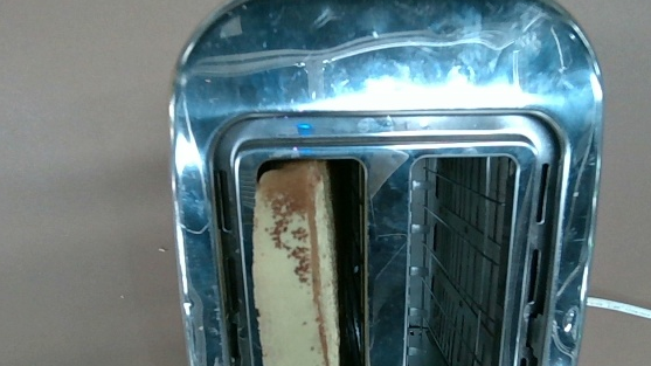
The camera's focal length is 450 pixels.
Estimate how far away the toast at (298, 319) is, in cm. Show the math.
Actual size ≈ 2.5 cm
Edge pixels: (257, 321), (338, 318)
Apparent size = √((338 − 257)² + (321 − 318)²) = 81 px
Distance from the camera = focal length × actual size / apparent size = 450 × 2.5 / 81 = 13.9 cm
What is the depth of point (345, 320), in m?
0.18
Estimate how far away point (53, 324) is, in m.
0.36
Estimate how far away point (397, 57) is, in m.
0.14
